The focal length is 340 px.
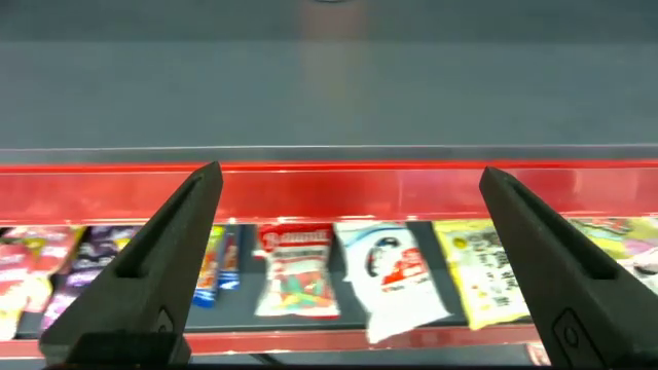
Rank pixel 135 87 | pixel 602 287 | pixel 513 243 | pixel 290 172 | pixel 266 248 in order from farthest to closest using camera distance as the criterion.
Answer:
1. pixel 266 248
2. pixel 135 87
3. pixel 290 172
4. pixel 513 243
5. pixel 602 287

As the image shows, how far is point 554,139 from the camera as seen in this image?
0.636ft

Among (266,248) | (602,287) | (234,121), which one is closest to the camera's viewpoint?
(602,287)

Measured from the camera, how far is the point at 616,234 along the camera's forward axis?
487 millimetres

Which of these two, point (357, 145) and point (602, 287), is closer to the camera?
point (602, 287)

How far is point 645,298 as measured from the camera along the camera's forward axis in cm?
7.5

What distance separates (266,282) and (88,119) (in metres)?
0.38

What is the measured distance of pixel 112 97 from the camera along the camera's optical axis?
0.23 m

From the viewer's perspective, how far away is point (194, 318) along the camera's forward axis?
51.5 centimetres

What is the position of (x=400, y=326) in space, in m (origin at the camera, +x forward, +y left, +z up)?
(0.491, -0.110, -0.197)

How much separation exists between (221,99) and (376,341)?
40.5cm

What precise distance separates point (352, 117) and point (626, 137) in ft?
0.52

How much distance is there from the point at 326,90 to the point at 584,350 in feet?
0.62

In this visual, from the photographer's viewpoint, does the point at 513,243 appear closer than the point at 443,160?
Yes

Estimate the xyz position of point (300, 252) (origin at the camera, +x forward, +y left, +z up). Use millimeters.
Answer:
(547, 39, -99)

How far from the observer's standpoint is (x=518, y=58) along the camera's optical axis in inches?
9.74

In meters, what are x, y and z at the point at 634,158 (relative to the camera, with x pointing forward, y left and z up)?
(0.194, -0.180, 0.019)

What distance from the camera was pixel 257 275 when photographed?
556 millimetres

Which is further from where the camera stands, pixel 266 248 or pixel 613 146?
pixel 266 248

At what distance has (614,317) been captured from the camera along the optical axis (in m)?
0.07

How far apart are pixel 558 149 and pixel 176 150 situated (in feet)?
0.72

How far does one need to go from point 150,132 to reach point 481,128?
19.8cm

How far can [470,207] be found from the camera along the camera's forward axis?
0.636ft
